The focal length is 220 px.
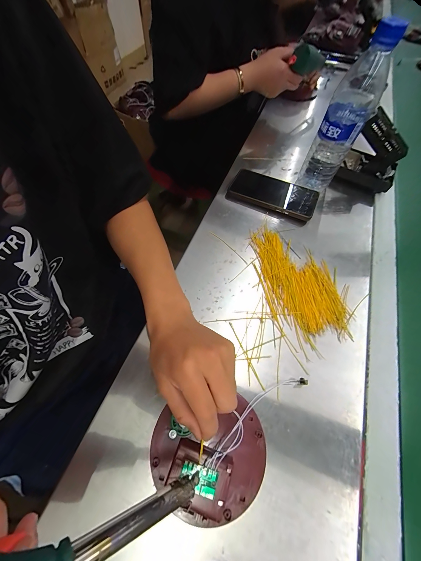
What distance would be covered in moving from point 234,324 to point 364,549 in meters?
0.25

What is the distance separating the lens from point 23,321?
237 mm

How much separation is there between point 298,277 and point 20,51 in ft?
1.19

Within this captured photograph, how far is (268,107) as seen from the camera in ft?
2.34

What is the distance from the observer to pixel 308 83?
66.2cm

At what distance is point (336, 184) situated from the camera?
1.530 ft

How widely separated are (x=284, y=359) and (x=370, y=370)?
0.375 ft

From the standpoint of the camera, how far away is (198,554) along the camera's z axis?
22.4 cm

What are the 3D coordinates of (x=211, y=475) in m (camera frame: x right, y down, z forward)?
(0.001, 0.189, 0.211)

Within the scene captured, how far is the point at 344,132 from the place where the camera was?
1.083 ft

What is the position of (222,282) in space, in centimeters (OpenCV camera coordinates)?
(1.9, 0.2, 33.7)

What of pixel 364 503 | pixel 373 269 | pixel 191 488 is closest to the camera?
pixel 191 488

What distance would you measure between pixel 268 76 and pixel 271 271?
1.715ft

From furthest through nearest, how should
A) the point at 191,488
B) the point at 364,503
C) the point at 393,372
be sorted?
the point at 393,372 → the point at 364,503 → the point at 191,488

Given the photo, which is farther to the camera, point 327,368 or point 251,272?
point 251,272

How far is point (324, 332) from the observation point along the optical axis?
0.30 metres

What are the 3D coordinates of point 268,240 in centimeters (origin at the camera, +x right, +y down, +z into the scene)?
(9.9, -6.8, 37.2)

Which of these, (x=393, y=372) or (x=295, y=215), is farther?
(x=295, y=215)

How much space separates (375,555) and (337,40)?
1.25 metres

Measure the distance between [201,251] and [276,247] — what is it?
0.409 feet

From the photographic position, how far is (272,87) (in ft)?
1.76

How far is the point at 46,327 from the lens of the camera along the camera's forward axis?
0.823 ft

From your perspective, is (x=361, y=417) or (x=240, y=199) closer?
(x=361, y=417)
